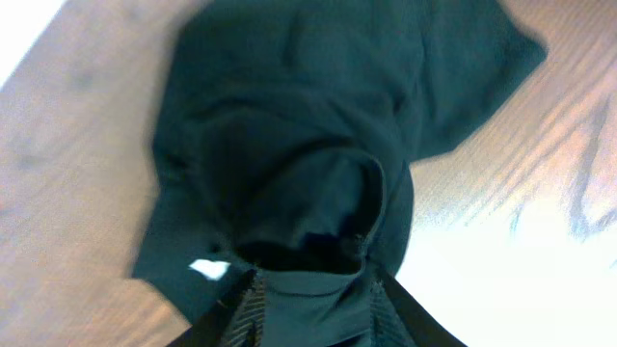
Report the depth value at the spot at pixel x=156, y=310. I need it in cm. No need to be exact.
30
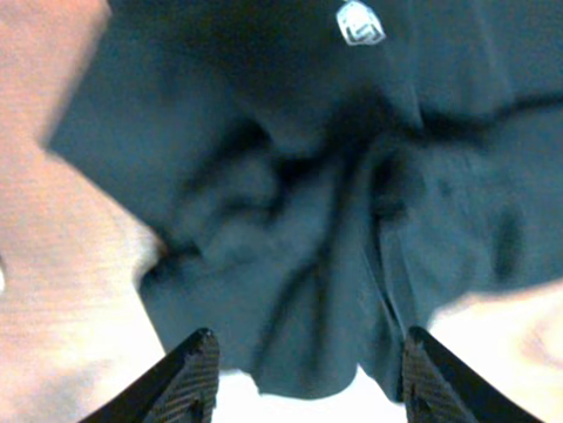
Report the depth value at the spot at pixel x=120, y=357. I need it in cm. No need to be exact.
23
